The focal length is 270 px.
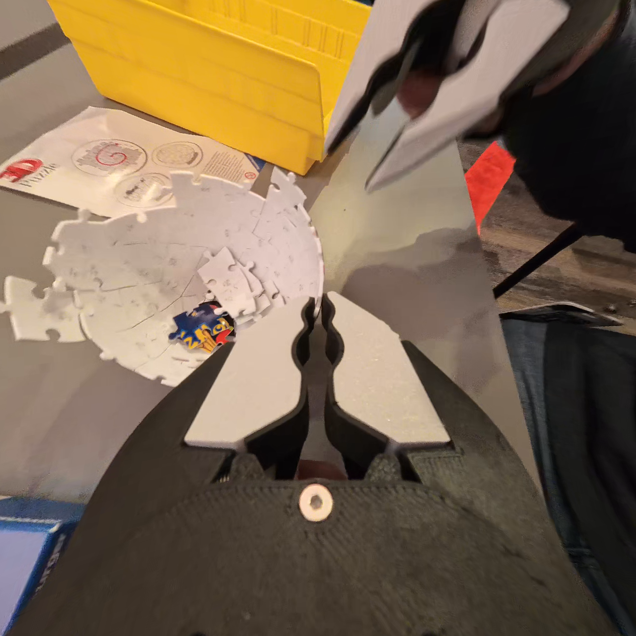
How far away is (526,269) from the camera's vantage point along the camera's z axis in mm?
684

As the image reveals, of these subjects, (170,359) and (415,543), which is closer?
(415,543)

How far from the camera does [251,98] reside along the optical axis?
252mm

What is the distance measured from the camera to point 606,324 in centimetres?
29.6

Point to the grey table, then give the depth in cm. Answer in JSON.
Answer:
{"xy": [396, 247], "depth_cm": 27.7}

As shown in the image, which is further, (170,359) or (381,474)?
(170,359)

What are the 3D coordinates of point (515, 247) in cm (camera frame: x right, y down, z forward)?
(107.5, -38.5, 145.2)

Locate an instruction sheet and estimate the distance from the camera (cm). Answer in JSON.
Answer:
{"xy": [113, 161], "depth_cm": 26.9}

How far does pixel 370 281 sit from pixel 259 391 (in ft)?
0.637

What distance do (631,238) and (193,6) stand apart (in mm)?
619

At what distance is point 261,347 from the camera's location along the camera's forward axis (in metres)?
0.091

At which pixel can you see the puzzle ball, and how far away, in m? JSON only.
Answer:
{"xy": [165, 261], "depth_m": 0.167}

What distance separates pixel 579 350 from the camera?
274 mm

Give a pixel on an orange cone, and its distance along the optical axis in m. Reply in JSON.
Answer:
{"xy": [488, 179], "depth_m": 1.140}

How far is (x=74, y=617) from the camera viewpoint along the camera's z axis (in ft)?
0.123

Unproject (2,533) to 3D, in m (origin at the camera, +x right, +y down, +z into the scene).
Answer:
(-0.117, 0.080, 0.099)

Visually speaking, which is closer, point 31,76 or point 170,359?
point 170,359

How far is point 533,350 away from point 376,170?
0.283 metres

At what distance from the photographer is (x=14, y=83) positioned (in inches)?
11.93

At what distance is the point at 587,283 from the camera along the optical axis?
140.1 centimetres

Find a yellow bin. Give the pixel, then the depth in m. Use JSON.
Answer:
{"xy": [206, 69], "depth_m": 0.244}

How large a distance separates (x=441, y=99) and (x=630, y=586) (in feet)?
1.048
